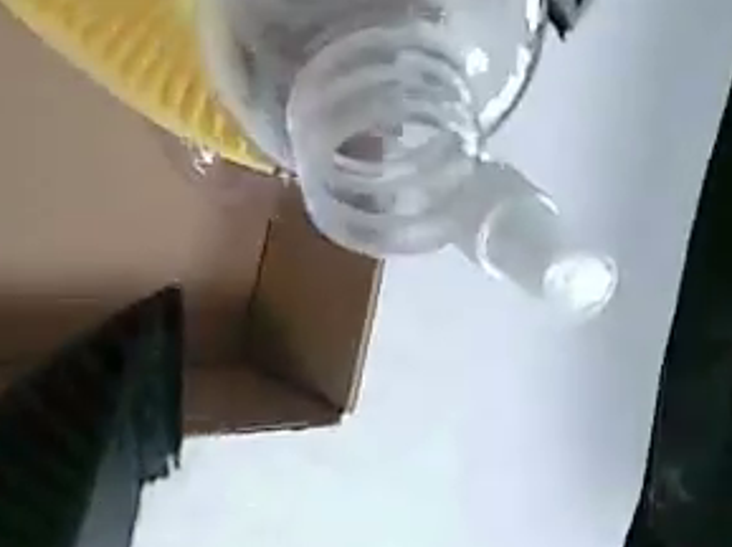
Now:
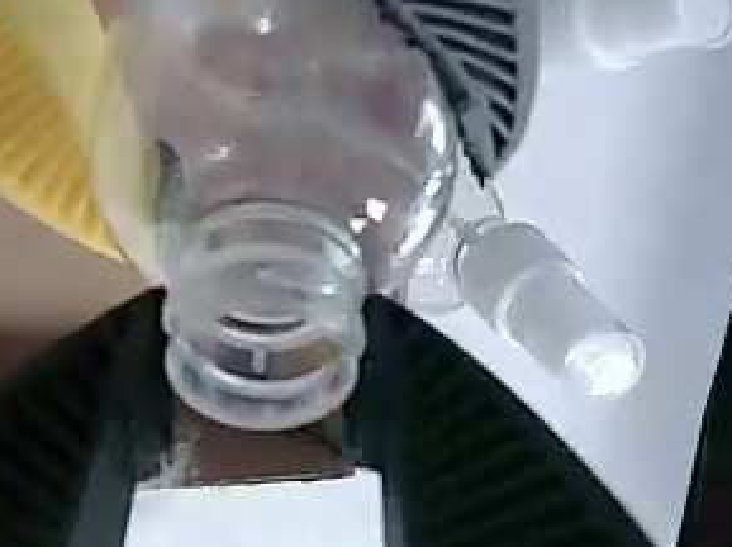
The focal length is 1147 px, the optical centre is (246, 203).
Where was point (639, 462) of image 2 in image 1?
[607, 413]
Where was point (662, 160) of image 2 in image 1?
[616, 120]
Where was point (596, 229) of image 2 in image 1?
[558, 187]
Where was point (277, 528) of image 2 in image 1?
[271, 485]
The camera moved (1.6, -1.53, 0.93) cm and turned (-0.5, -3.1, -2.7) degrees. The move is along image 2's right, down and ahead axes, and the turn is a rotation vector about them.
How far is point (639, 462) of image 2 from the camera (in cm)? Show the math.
Same point in image 1: (607, 413)
Lens distortion: small
With the camera's turn undone = (607, 413) rotated by (0.5, 3.1, 2.7) degrees = (665, 425)
Disparity in y = 425 - 462 = -37 px
Pixels from centre = 425 - 203 = 222 px
Depth = (focal length · move down - pixels from centre · move ahead) / disparity = (1147 · (-1.53) - 222 · 0.93) / (-37) = (-1754.91 - 206.46) / (-37) = -1961.37 / (-37) = 53.0 cm
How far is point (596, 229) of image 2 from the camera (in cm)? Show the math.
Same point in image 1: (558, 187)
Lens distortion: small
With the camera's turn undone = (558, 187) rotated by (0.5, 3.1, 2.7) degrees = (626, 193)
Disparity in y = 193 - 229 = -36 px
Pixels from centre = 193 - 203 = -10 px
Depth = (focal length · move down - pixels from centre · move ahead) / disparity = (1147 · (-1.53) - (-10) · 0.93) / (-36) = (-1754.91 - (-9.3)) / (-36) = -1745.61 / (-36) = 48.5 cm
